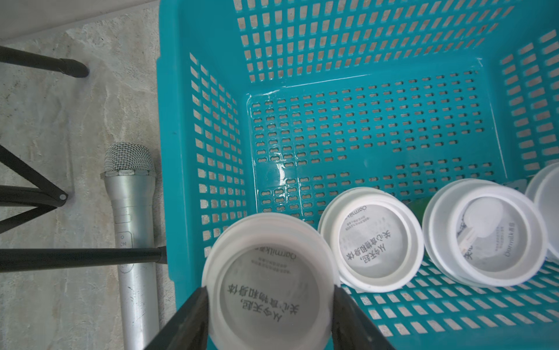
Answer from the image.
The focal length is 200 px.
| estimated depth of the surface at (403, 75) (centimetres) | 21.8 |
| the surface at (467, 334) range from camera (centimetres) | 12.7 |
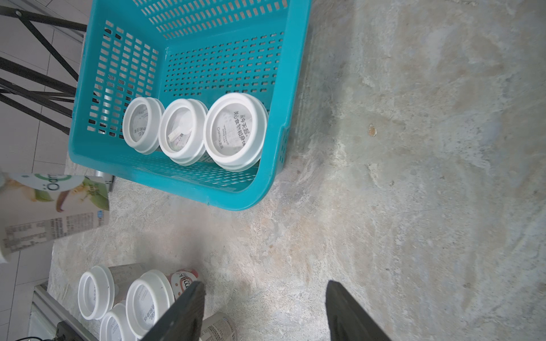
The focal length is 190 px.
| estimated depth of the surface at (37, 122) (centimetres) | 55.0 |
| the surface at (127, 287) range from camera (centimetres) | 30.8 |
